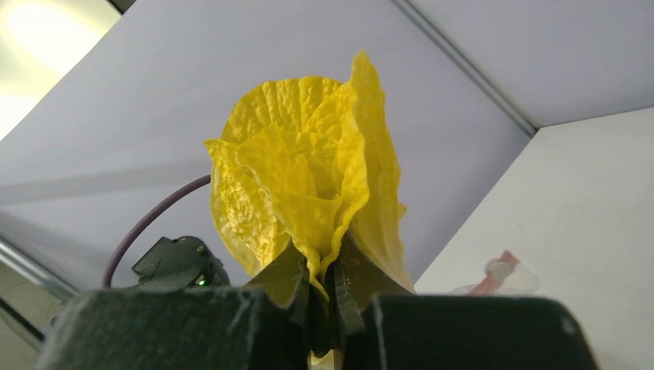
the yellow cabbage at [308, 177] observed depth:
0.115 m.
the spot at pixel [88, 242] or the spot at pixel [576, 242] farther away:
The spot at pixel [88, 242].
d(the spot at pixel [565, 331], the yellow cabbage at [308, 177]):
0.090 m.
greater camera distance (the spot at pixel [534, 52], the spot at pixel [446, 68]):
The spot at pixel [446, 68].
